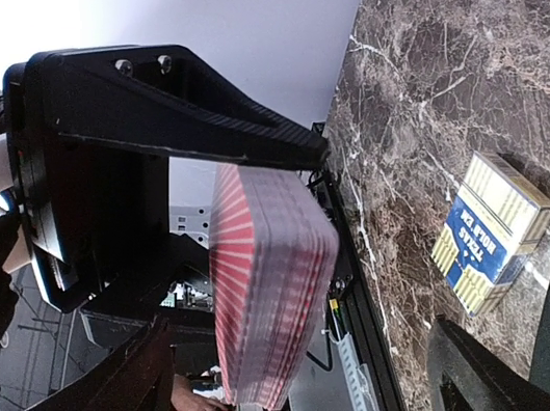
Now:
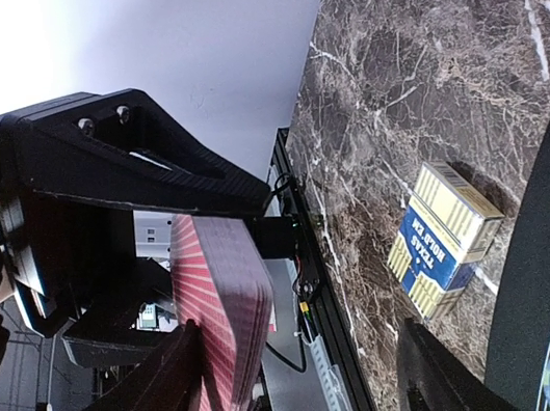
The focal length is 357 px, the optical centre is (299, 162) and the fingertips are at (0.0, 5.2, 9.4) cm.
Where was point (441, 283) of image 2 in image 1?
[490, 277]
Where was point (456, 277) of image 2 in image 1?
[507, 270]
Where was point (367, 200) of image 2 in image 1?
[409, 194]
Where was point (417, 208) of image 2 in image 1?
[467, 198]
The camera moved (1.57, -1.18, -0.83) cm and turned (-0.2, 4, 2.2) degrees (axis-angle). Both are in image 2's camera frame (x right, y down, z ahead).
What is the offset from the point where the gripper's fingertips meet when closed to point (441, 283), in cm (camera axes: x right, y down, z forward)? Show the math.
Same point in image 1: (490, 277)
Lens distortion: too large to triangulate
Estimated depth: about 20.5 cm
Right of the camera: about 9.0 cm
Down from the camera: about 7.7 cm
From the fingertips = (right, down, depth) - fingertips = (9.0, 7.7, 20.5) - (0.0, 5.2, 9.4) = (9.0, 2.5, 11.1) cm
Between the fingers? no
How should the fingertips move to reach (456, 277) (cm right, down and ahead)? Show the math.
Same point in image 1: (507, 270)
Lens distortion: too large to triangulate
Estimated depth: about 19.7 cm
Right of the camera: about 9.7 cm
Down from the camera: about 7.1 cm
From the fingertips = (right, down, depth) - fingertips = (9.7, 7.1, 19.7) - (0.0, 5.2, 9.4) = (9.7, 1.9, 10.3) cm
Between the fingers? no
